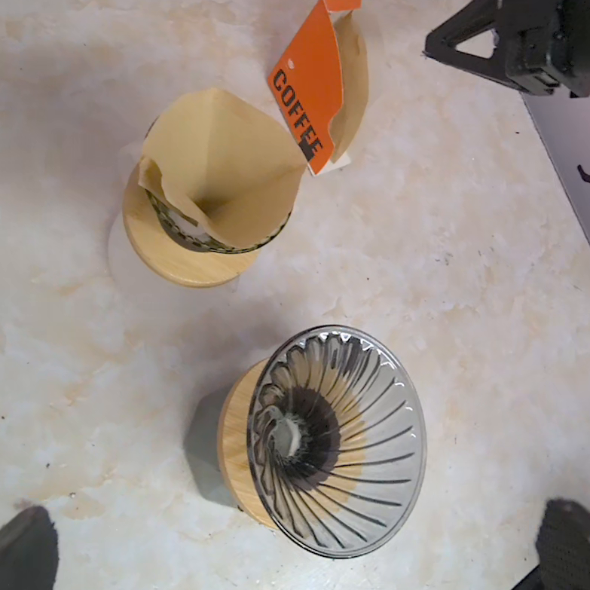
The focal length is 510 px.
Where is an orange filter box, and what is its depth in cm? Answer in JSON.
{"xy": [320, 72], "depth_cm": 46.5}
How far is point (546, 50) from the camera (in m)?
0.28
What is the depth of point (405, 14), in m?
0.67
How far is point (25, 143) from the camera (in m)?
0.41
